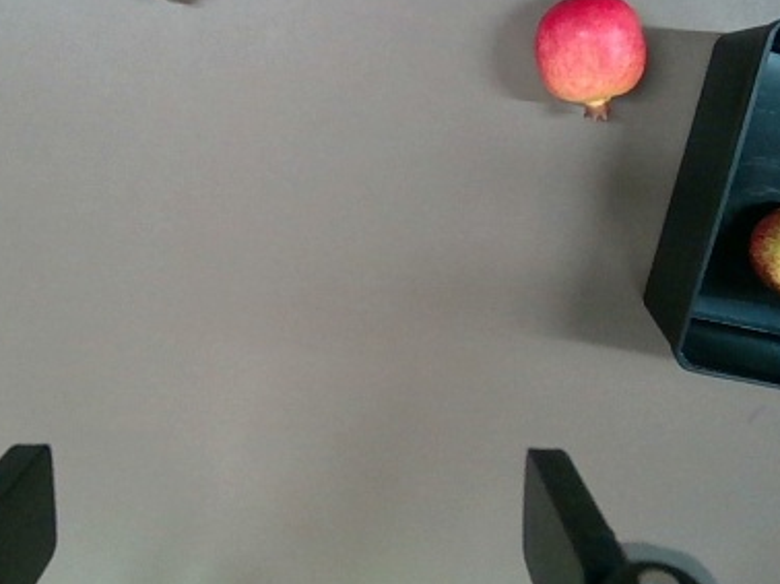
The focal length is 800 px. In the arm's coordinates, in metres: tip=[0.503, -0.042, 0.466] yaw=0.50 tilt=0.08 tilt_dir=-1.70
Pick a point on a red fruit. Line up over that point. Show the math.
Red fruit: pixel (591, 50)
Going straight down, the gripper lands at: (355, 174)
Error right in the image ≈ 0.163 m
Error up in the image ≈ 0.091 m
Image right, in the arm's axes = (cos(yaw), sin(yaw)) = (cos(0.50), sin(0.50)) = (0.878, 0.479)
Image up, in the arm's axes = (-sin(yaw), cos(yaw)) = (-0.479, 0.878)
Move = error right · image right + error up · image up = 0.163 · (0.878, 0.479) + 0.091 · (-0.479, 0.878) = (0.100, 0.158) m
Target = tip + move = (0.503, -0.042) + (0.100, 0.158) = (0.603, 0.116) m
Length of the move = √(0.100² + 0.158²) = 0.187 m
Already lined up (within 0.02 m)? 0.187 ≥ 0.02, so no
